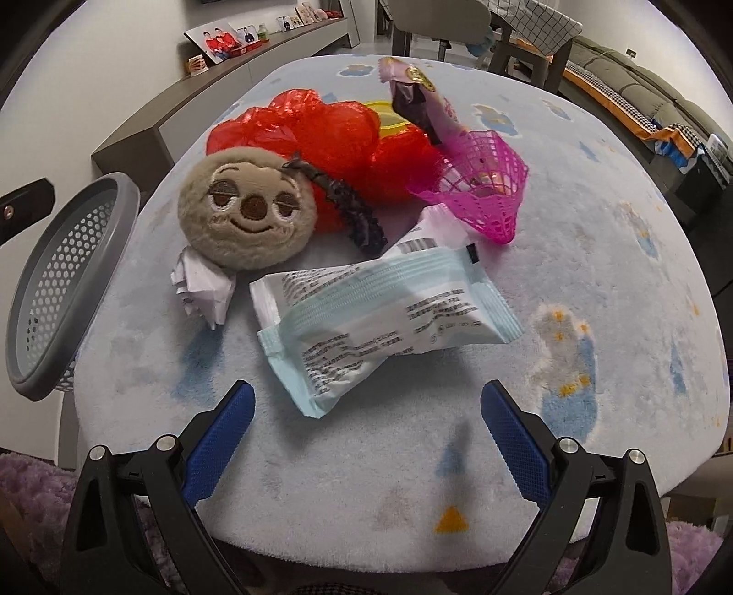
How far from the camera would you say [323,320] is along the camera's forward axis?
0.345ft

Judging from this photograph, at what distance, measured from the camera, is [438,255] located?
106 millimetres

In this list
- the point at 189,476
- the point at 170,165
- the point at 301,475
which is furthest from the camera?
the point at 170,165

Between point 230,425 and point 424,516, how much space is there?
0.296 feet

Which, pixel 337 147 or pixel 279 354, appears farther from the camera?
pixel 337 147

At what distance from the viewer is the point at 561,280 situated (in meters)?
0.154

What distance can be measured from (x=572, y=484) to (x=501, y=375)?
3.24 inches

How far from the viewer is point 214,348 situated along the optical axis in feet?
0.432

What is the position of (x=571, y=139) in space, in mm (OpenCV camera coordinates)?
(285, -243, 259)

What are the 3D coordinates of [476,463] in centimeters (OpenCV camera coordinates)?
(5.0, 7.0, 11.0)

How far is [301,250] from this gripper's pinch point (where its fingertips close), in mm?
88

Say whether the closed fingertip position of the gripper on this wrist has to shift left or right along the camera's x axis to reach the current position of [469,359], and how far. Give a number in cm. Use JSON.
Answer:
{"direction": "right", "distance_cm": 4.9}

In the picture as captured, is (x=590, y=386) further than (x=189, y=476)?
Yes

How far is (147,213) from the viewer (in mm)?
179

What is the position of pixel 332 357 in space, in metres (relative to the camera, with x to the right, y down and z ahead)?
(-0.014, 0.017, 0.108)

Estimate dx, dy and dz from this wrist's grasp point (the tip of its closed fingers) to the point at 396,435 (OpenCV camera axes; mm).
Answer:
(12, 18, -13)

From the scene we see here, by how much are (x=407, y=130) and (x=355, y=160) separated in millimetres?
38

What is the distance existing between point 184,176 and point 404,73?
0.212 meters

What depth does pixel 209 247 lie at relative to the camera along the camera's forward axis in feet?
0.373

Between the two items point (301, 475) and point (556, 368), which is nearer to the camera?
point (301, 475)

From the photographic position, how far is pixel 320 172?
138 millimetres

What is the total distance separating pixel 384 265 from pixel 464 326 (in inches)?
1.55

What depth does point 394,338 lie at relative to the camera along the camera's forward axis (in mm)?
103

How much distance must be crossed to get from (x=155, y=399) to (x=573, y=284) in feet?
0.877

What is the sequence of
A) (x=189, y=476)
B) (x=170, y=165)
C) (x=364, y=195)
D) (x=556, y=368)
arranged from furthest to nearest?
(x=170, y=165), (x=364, y=195), (x=556, y=368), (x=189, y=476)

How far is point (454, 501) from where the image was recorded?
10.2 cm

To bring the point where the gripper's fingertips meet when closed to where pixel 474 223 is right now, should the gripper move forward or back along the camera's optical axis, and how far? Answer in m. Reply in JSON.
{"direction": "forward", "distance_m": 0.026}
